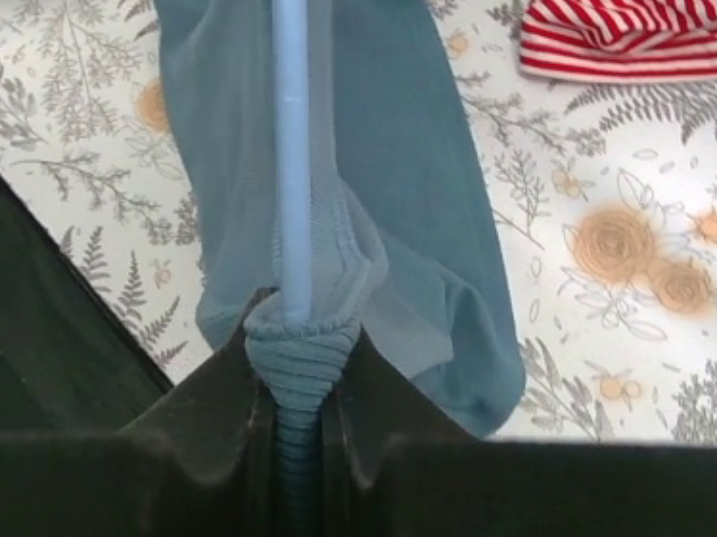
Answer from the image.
The image puts point x=560, y=167 at a depth of 44 centimeters.
Measured point to point, point x=367, y=350 and point x=560, y=167 are 36 centimeters apart.
The direct distance between point x=453, y=405 and point x=413, y=119 works out to 17 centimeters.
From point x=432, y=0 to point x=687, y=135 it is 17 centimeters.
In this photo, of point x=413, y=119 and point x=367, y=350, the one closer to the camera is point x=367, y=350.
